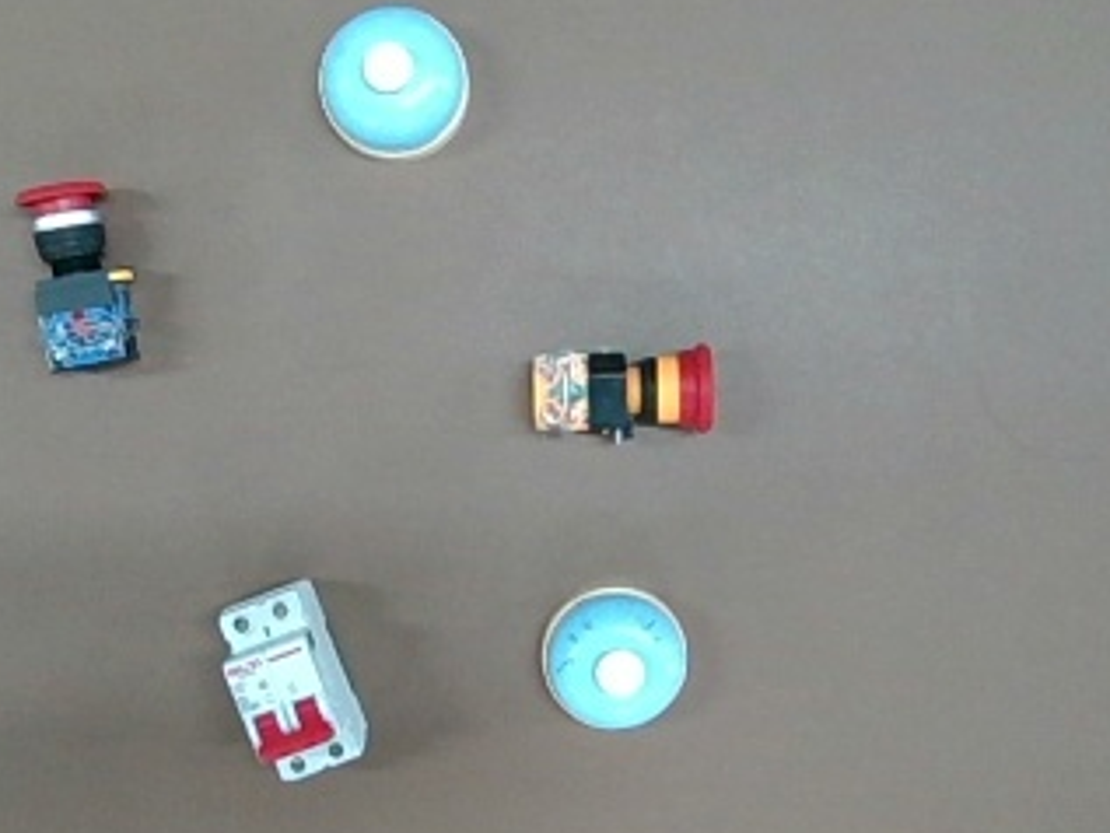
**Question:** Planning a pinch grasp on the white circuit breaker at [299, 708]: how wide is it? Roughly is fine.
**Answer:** roughly 5 centimeters

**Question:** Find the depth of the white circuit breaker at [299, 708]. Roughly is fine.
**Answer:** roughly 55 centimeters

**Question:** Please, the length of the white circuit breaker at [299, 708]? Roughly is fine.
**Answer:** roughly 8 centimeters

